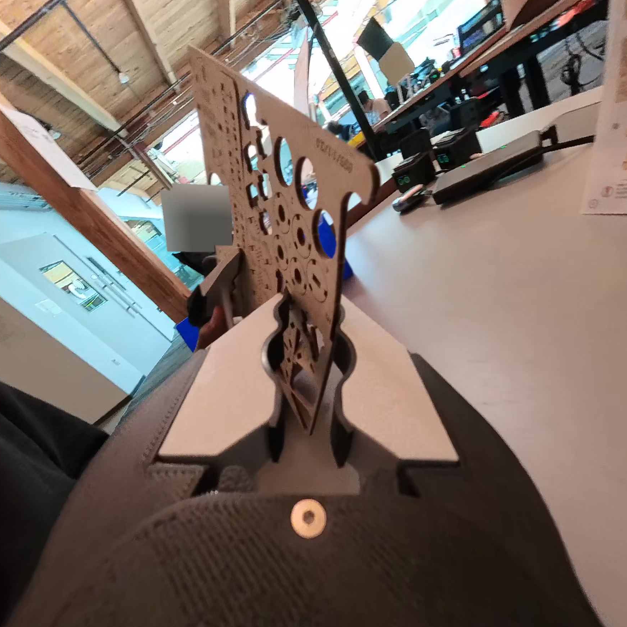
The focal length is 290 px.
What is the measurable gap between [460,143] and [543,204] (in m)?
0.27

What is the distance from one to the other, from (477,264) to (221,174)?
240mm

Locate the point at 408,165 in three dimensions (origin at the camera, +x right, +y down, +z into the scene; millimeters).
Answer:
(186, -290, 577)

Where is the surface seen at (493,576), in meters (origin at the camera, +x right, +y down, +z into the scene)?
(0.027, 0.040, 0.043)

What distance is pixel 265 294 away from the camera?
18.3 centimetres

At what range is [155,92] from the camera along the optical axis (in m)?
5.05

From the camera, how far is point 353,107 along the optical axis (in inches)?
55.07

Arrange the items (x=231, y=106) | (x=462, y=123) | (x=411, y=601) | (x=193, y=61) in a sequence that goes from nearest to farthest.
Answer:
(x=411, y=601)
(x=231, y=106)
(x=193, y=61)
(x=462, y=123)

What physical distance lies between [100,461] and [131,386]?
462.4 centimetres

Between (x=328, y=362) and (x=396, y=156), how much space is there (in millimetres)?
980

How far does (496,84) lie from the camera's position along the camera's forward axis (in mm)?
2229

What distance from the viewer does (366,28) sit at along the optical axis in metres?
2.15

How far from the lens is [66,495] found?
0.830 feet

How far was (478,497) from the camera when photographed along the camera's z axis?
56 mm

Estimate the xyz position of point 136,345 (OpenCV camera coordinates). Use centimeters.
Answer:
(-275.9, 50.7, 444.3)

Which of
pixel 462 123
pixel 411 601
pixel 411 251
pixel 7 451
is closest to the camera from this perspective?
pixel 411 601

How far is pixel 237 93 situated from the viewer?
0.451ft

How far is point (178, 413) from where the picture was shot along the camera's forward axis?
0.07 m

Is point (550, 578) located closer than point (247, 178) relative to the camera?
Yes

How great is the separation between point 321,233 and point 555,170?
0.912 ft

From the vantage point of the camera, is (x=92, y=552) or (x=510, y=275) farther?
(x=510, y=275)

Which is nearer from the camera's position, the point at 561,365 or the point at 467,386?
the point at 561,365

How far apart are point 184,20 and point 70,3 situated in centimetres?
166.0
